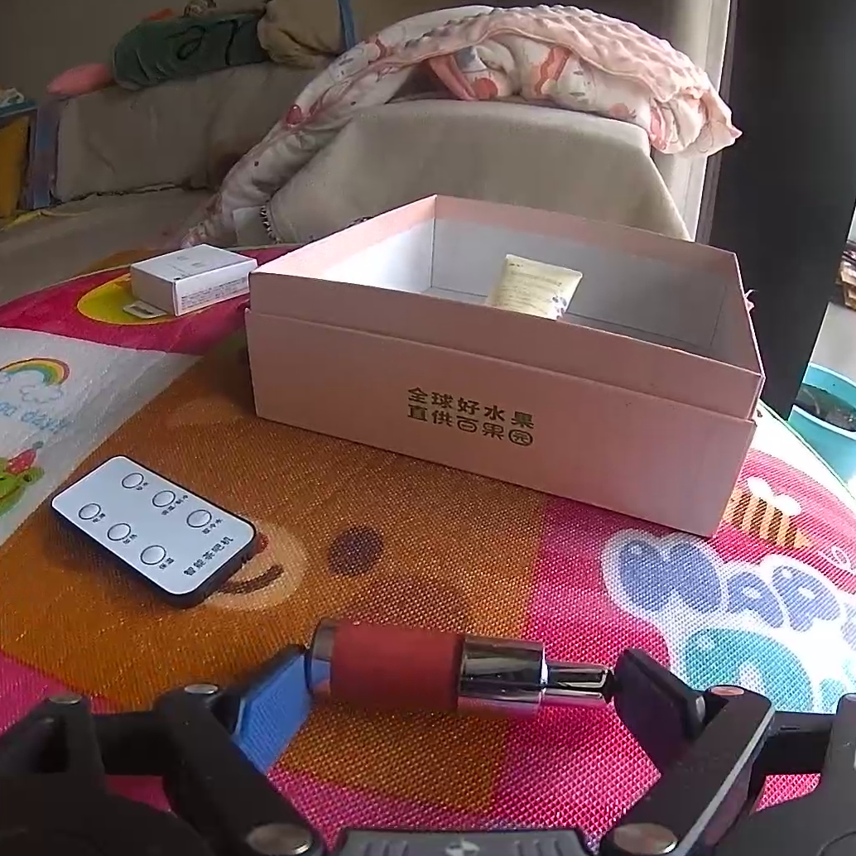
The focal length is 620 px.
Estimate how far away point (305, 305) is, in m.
0.221
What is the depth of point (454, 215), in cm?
36.7
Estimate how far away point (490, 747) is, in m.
0.149
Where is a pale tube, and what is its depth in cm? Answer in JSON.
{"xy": [533, 286], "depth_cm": 30.8}
